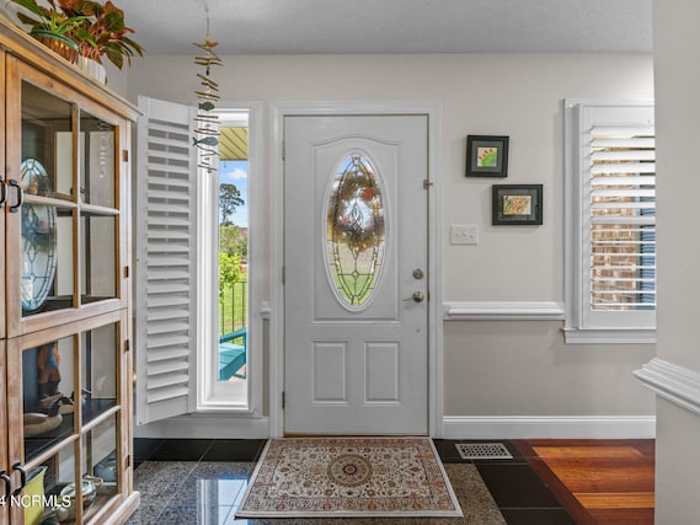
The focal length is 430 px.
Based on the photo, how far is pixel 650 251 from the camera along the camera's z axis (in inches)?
108

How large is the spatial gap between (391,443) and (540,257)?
1.53m

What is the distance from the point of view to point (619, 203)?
277 cm

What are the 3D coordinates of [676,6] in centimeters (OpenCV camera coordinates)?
(78, -61, 103)

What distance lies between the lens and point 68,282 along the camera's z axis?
1588mm

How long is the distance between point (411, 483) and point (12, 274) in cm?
199

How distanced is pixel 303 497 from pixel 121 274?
138cm

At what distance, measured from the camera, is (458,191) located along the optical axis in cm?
282

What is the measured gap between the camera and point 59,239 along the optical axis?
1547mm

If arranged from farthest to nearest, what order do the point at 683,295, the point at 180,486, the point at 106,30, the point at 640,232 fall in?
1. the point at 640,232
2. the point at 180,486
3. the point at 106,30
4. the point at 683,295

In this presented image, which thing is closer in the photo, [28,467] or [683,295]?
[683,295]

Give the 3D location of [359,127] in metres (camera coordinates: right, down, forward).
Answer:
(0.06, -0.88, 2.83)

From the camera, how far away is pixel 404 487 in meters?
2.25

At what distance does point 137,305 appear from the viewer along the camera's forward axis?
2605mm

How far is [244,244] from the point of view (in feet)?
12.2

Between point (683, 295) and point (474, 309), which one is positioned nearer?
point (683, 295)

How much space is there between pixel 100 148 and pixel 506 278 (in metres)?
2.36

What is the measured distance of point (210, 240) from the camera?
3.05 m

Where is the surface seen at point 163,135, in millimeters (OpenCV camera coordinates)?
(-1131, -766, 2640)

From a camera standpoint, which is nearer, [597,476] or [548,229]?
[597,476]

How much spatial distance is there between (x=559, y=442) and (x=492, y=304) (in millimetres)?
968

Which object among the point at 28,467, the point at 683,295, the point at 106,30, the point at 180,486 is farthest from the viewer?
the point at 180,486

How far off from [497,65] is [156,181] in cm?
227
